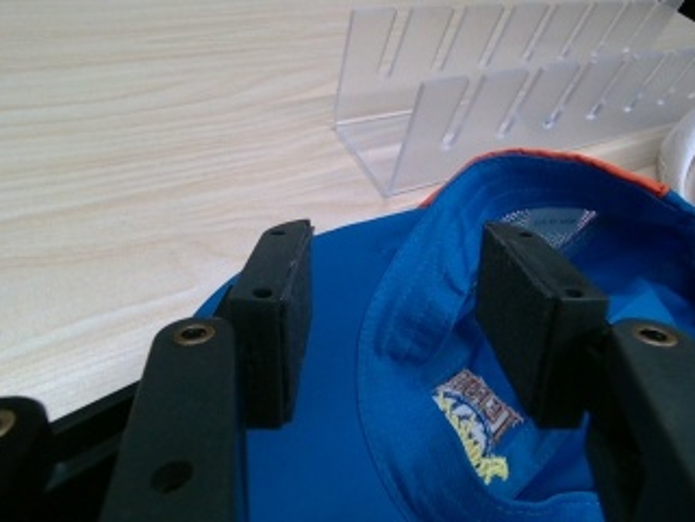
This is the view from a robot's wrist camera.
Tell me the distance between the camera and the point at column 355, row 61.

The point at column 355, row 61 has a depth from the camera of 252mm.

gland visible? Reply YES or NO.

NO

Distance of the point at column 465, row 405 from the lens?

The point at column 465, row 405 lies at roughly 178mm from the camera.

